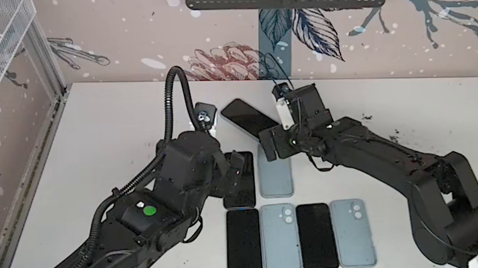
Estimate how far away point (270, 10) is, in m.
1.14
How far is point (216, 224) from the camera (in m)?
0.99
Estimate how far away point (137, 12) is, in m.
1.13
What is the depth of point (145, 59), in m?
1.24
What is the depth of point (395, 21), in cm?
116.4
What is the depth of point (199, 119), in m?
0.67
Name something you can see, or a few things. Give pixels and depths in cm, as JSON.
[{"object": "black phone right side", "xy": [314, 226], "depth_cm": 96.9}]
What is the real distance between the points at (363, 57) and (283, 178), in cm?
42.4
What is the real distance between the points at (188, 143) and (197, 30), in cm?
63.1
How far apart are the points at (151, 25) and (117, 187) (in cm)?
65.8
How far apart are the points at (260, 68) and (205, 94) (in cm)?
16.6
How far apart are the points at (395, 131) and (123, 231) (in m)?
0.80
